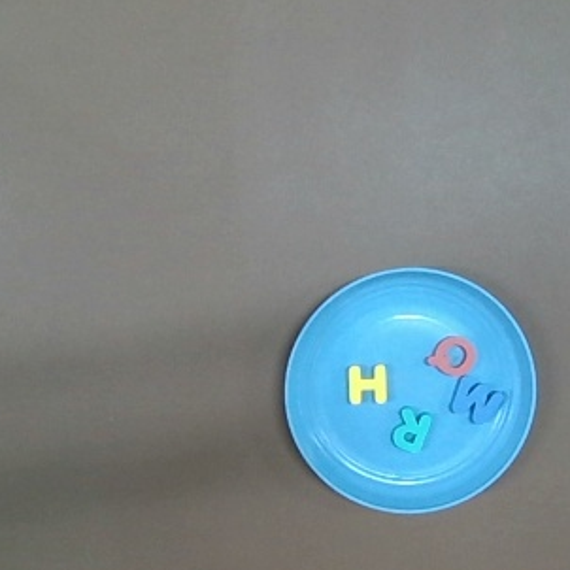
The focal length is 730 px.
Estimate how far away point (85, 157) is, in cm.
57.4
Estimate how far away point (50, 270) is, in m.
0.586
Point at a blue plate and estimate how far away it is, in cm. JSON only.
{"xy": [410, 372], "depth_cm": 58.9}
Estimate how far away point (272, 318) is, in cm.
58.9
